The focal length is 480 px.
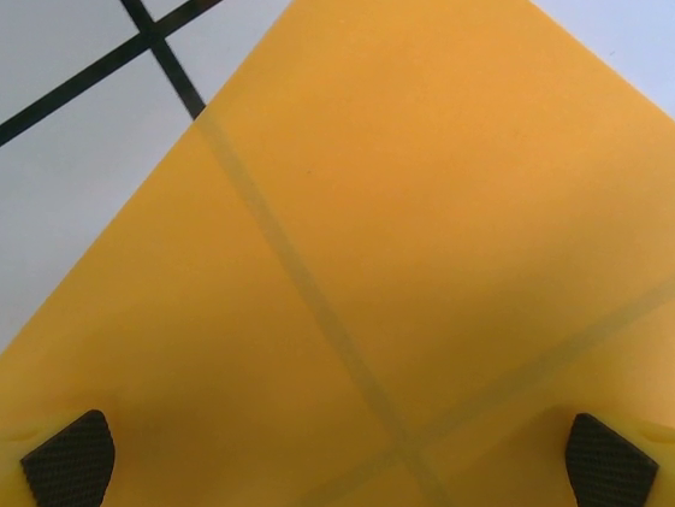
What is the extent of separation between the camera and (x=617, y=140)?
9.5 centimetres

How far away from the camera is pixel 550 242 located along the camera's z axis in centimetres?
9.5

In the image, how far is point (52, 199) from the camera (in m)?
0.10

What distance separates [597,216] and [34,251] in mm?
116

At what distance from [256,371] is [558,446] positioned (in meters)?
0.06

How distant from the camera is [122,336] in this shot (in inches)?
3.86

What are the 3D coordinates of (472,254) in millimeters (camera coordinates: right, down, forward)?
(27, 0, 96)

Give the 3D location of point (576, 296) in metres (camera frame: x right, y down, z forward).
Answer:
(0.048, 0.009, 0.095)

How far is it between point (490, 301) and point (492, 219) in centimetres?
1.6

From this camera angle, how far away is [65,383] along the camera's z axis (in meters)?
0.10

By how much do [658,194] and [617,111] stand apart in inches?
0.73

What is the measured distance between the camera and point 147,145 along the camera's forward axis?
0.323 ft

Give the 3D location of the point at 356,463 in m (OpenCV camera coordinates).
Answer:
(0.004, 0.043, 0.096)

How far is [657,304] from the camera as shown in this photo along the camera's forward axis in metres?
0.10

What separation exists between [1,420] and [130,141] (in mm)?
65

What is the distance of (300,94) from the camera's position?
0.319 feet

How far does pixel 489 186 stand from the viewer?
3.78 inches

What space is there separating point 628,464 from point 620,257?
0.04m
